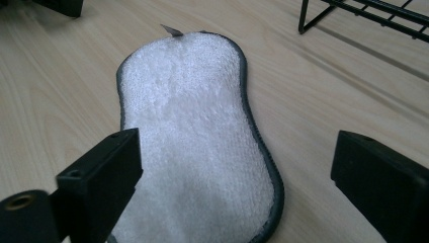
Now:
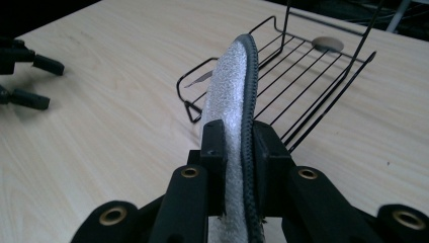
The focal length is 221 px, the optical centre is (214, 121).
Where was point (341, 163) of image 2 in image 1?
out of view
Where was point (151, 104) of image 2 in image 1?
[227, 10]
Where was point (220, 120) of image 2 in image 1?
moved
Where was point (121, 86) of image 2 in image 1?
out of view
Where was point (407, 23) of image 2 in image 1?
out of view
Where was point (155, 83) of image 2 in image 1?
out of view
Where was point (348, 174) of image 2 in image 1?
out of view
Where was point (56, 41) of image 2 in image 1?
out of view
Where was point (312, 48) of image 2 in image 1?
out of view
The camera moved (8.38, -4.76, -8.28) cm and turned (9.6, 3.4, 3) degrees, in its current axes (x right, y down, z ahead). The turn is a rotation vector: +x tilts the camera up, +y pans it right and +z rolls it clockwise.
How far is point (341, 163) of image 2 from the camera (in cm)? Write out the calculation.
In image 1: out of view, so can't triangulate
Depth by eye ≈ 22.6 cm
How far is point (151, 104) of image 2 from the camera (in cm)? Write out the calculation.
In image 1: (227, 10)
Lens distortion: small
Corrected for the turn = (227, 10) rotated by (-9.6, -3.4, -3) degrees = (209, 53)
Parallax in x = 209 - 151 = 58 px
Pixels from centre = 209 - 214 = -5 px
Depth = (focal length * move right - pixels from centre * move ahead) / parallax = (221 * 8.38 - (-5) * (-8.28)) / 58 = (1851.98 - 41.4) / 58 = 1810.58 / 58 = 31.2 cm
